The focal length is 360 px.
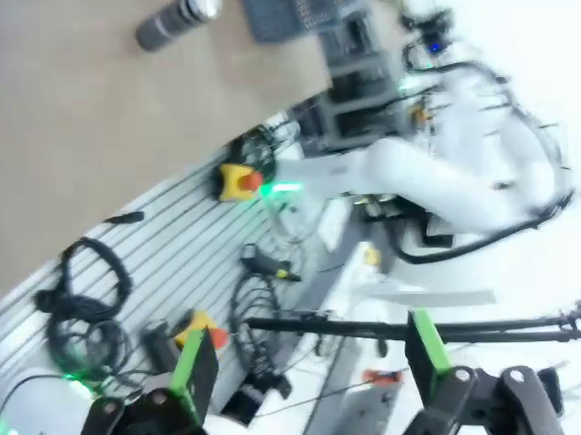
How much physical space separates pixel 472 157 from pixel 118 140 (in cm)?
272.0

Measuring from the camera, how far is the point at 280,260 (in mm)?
992

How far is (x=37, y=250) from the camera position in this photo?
0.348 metres

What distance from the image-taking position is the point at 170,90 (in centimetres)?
53.3

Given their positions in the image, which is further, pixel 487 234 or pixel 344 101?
pixel 344 101

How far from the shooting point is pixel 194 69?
576 millimetres

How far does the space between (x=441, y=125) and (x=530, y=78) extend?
2.257 m

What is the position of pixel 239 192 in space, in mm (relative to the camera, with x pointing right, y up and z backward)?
(-114, 56, -793)

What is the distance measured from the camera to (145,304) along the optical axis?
24.60 inches

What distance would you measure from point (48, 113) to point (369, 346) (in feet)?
4.041

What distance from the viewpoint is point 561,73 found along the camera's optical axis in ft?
10.793

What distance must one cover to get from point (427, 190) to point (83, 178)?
666 mm

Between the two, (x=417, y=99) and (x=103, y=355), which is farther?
(x=417, y=99)

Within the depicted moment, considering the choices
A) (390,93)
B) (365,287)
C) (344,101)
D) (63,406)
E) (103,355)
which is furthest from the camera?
(344,101)

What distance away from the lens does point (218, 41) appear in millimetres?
627

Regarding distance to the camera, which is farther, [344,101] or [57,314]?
[344,101]

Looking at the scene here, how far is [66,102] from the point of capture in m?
0.383

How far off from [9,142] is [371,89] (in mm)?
2853

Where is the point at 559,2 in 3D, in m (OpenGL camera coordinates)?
(3.144, 2.597, -2.778)

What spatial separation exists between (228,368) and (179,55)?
683 mm

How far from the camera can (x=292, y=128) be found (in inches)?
41.75

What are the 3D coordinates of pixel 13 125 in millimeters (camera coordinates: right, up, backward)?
(-327, 110, -322)

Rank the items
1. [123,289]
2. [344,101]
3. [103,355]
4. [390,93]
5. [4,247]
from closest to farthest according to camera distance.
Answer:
[4,247] < [103,355] < [123,289] < [390,93] < [344,101]
